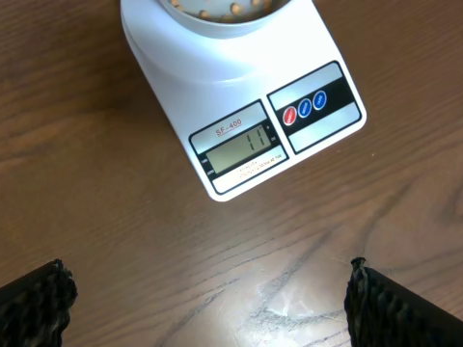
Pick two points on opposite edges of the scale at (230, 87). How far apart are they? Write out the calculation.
True size ≈ 15.1 cm
Edges: (162, 107), (322, 22)
Size in pixels = sqrt((322 - 162)^2 + (107 - 22)^2) = 181 px
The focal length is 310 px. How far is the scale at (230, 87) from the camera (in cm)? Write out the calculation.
Distance = focal length * true size / size in pixels = 310 * 15.1 / 181 = 25.9 cm
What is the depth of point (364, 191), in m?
0.280
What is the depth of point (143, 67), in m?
0.251
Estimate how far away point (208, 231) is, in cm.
27.2
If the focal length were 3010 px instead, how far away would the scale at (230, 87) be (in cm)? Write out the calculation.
Distance = focal length * true size / size in pixels = 3010 * 15.1 / 181 = 251.1 cm
